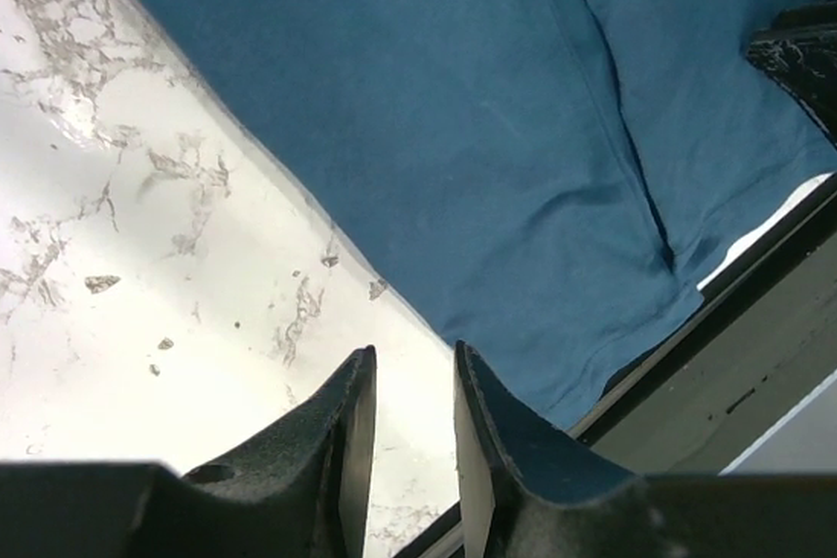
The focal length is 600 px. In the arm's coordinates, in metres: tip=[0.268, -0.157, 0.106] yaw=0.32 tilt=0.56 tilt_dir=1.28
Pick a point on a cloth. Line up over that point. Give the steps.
Cloth: at (418, 63)
Spot straight below the gripper: (328, 234)
Error right in the picture ≈ 0.036 m
Error up in the picture ≈ 0.063 m
Picture right, in the arm's axes = (cos(yaw), sin(yaw)) = (cos(0.32), sin(0.32)) = (0.949, 0.315)
Picture up, in the arm's axes = (-sin(yaw), cos(yaw)) = (-0.315, 0.949)
Move = error right × picture right + error up × picture up = 0.036 × (0.949, 0.315) + 0.063 × (-0.315, 0.949) = (0.014, 0.071) m
Goal = tip + move = (0.268, -0.157) + (0.014, 0.071) = (0.282, -0.086) m
Length of the move = √(0.014² + 0.071²) = 0.072 m
Already lined up (within 0.02 m)? 0.072 ≥ 0.02, so no
